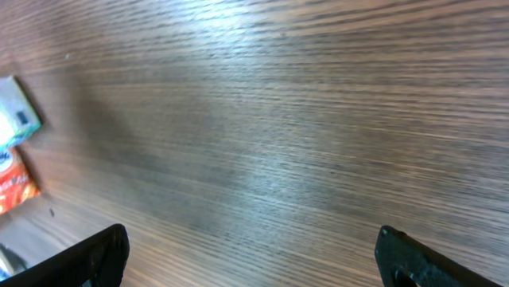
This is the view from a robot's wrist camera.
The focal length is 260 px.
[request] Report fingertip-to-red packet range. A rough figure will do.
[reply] 364 millimeters.
